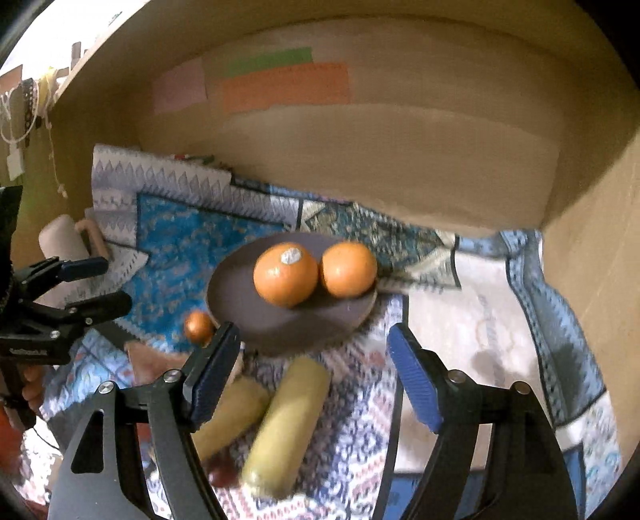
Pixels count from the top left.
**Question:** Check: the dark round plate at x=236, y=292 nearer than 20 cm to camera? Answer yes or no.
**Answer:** no

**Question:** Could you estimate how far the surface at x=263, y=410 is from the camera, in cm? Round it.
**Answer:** about 15 cm

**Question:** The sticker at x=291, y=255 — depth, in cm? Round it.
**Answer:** about 24 cm

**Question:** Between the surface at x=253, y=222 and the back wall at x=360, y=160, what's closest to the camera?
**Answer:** the back wall at x=360, y=160

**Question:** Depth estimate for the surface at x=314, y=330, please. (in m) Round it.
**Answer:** about 0.23 m

